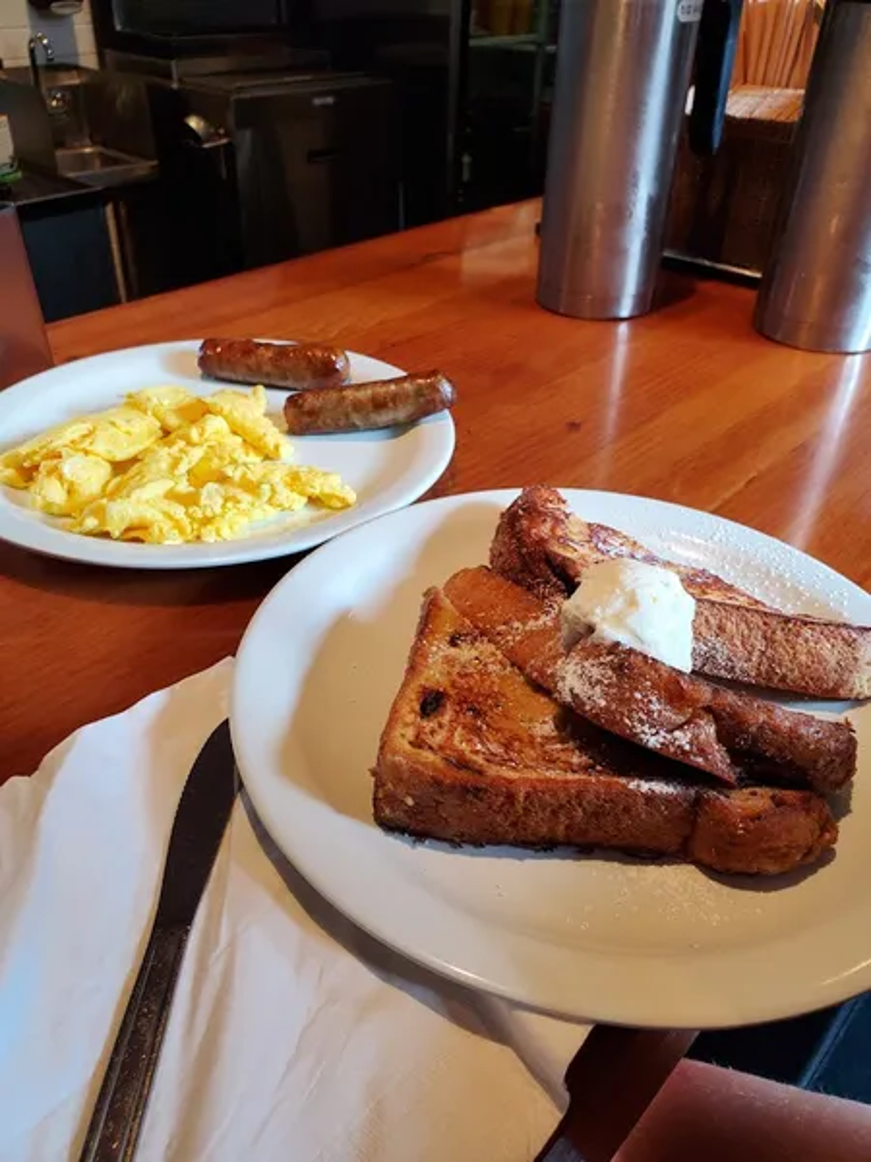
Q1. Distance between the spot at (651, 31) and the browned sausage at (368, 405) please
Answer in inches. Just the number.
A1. 9.9

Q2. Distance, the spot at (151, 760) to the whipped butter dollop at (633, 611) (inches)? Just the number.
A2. 5.9

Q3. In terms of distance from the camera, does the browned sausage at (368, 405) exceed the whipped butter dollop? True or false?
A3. True.

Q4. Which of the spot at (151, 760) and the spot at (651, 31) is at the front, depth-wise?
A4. spot at (151, 760)

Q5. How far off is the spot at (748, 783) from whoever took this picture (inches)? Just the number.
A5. 13.5

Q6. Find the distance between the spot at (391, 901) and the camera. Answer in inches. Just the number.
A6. 12.1

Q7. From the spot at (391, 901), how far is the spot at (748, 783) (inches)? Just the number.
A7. 4.3

